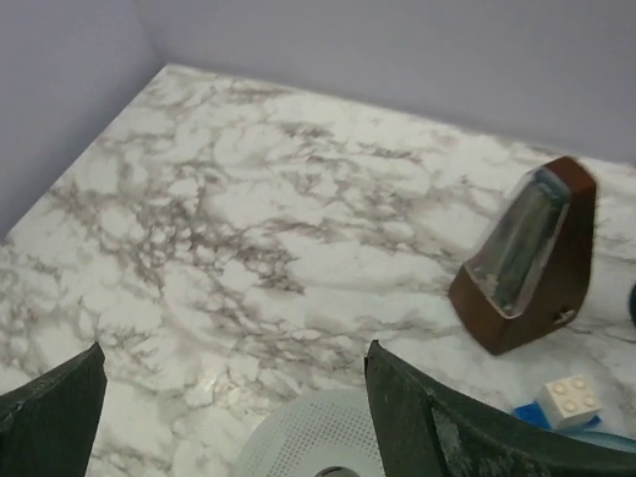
1. In the picture, would the white perforated disc be moved right or left to get to the white block located at 566,400?
Right
2. Down or up: in the picture, where is the white perforated disc compared with the metronome?
Down
3. Where is the white block located at 566,400 vertically in the frame compared to the metronome, up or down?
Down
4. Seen from the wrist camera, is moving the white perforated disc toward the metronome a move to the right or to the left?
Right
